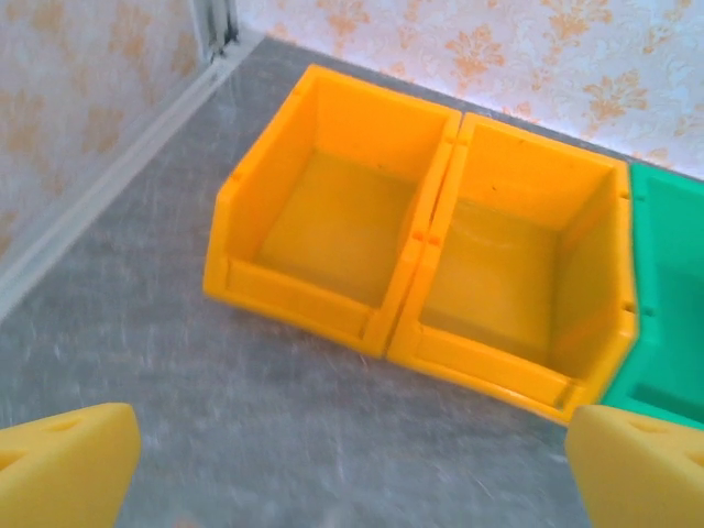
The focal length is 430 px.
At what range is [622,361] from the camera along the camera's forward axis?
0.766 ft

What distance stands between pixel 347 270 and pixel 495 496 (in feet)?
0.566

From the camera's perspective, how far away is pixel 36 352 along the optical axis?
269mm

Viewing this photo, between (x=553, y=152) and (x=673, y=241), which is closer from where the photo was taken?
(x=553, y=152)

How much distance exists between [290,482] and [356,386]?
68 millimetres

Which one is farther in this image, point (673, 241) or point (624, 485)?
point (673, 241)

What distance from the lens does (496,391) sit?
9.93 inches

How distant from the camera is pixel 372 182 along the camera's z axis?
1.205 ft

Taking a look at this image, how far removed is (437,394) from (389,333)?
61 millimetres

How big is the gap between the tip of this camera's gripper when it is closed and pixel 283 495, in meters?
0.180

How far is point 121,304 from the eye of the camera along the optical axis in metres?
0.292

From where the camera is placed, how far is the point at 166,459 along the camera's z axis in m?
0.245

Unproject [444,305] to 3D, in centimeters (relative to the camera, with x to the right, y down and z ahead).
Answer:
(7.1, 2.9, 31.2)

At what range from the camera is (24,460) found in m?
0.066

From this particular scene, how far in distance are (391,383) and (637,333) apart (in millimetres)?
143

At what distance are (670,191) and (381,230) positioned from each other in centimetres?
20.3

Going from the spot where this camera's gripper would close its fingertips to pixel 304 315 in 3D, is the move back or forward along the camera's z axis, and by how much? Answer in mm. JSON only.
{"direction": "forward", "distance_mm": 169}

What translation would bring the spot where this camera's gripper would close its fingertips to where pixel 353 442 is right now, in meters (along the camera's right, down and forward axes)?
(0.003, 0.072, 0.167)

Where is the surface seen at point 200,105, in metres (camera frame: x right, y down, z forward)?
(-0.137, -0.150, 0.404)

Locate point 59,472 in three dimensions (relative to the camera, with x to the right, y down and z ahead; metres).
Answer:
(-0.047, 0.034, 0.070)

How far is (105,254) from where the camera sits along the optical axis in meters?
0.311

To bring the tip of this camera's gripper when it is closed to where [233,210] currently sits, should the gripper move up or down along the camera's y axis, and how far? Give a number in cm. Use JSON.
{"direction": "up", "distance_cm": 6.7}

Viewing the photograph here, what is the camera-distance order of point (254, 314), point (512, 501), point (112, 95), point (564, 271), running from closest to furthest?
point (512, 501) → point (254, 314) → point (564, 271) → point (112, 95)

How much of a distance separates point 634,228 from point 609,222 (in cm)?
1.4

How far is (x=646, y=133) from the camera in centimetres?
42.9

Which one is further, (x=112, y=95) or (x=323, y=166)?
(x=112, y=95)

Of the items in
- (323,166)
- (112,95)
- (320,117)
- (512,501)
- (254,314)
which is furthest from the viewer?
(112,95)
